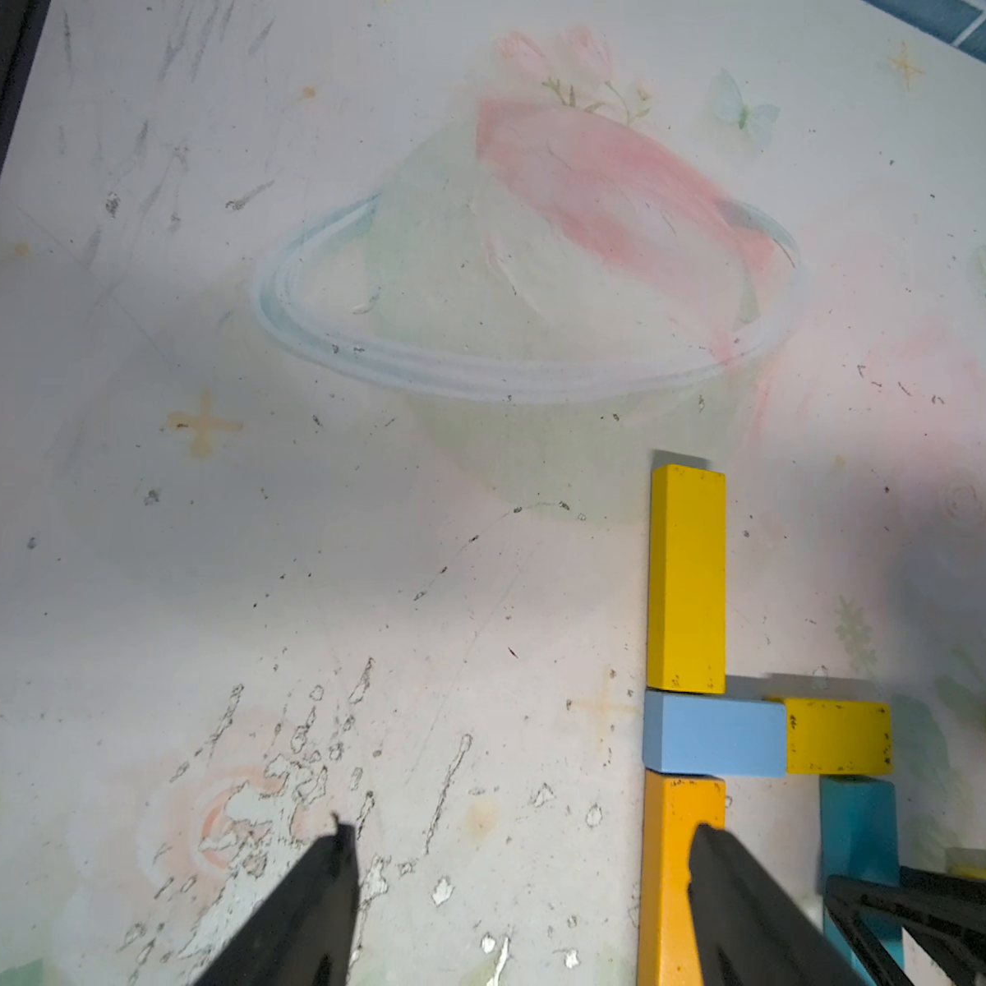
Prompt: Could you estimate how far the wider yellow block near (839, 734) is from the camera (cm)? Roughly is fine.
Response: 24 centimeters.

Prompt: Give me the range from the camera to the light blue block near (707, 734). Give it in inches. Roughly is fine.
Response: 9 inches.

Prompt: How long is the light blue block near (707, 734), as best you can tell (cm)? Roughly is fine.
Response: 6 centimeters.

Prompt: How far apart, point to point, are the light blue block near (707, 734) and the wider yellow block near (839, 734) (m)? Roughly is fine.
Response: 0.07 meters.

